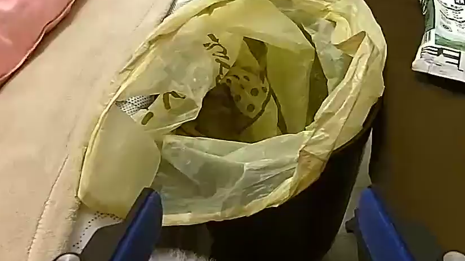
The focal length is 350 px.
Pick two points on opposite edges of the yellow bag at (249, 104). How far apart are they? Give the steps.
True span ≈ 17.5 cm
Endpoints: (117, 81), (362, 125)
Span in pixels = √((362 - 117)² + (125 - 81)²) = 249 px
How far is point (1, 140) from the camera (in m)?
0.245
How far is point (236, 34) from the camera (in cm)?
32.0
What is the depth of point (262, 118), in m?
0.365
